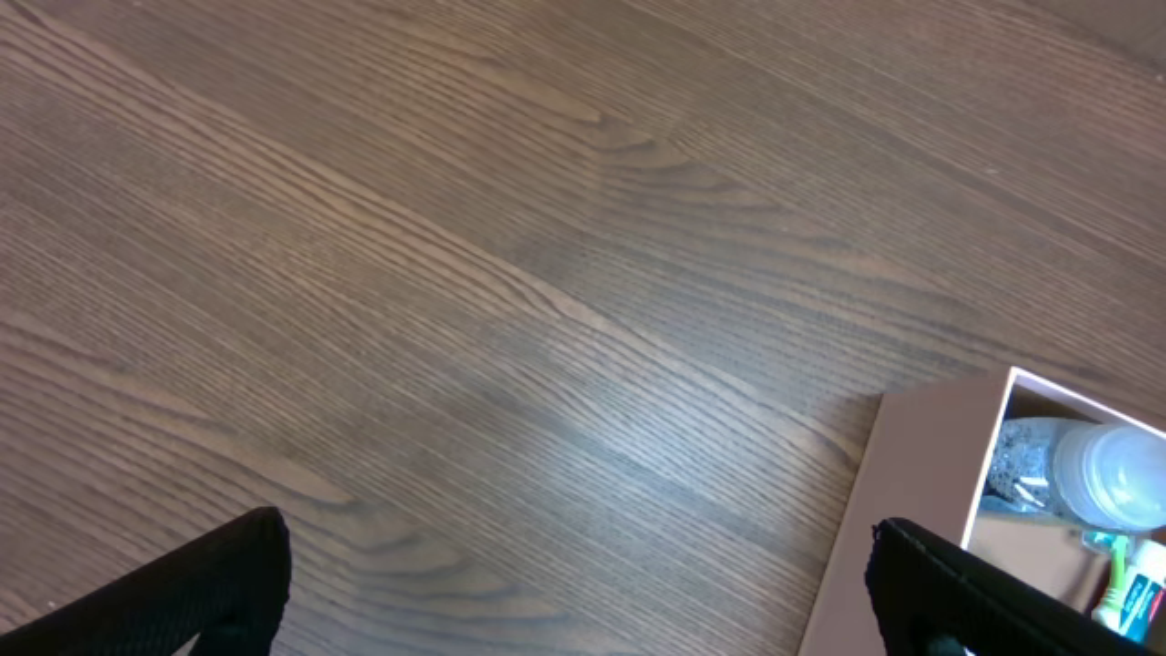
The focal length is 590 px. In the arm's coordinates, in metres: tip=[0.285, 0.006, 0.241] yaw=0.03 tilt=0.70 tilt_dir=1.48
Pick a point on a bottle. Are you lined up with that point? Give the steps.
Bottle: at (1075, 471)
Spot straight below the gripper: (536, 492)
Offset right in the image ≈ 0.217 m
Offset up in the image ≈ 0.015 m
Image right, in the arm's axes = (cos(yaw), sin(yaw)) = (cos(0.03), sin(0.03)) = (1.000, 0.030)
Image up, in the arm's axes = (-sin(yaw), cos(yaw)) = (-0.030, 1.000)
Move = offset right × image right + offset up × image up = 0.217 × (1.000, 0.030) + 0.015 × (-0.030, 1.000) = (0.217, 0.022) m
Target = tip + move = (0.285, 0.006) + (0.217, 0.022) = (0.502, 0.028) m
Distance to move = √(0.217² + 0.022²) = 0.218 m
Lined up (within 0.02 m)? 0.218 ≥ 0.02, so no
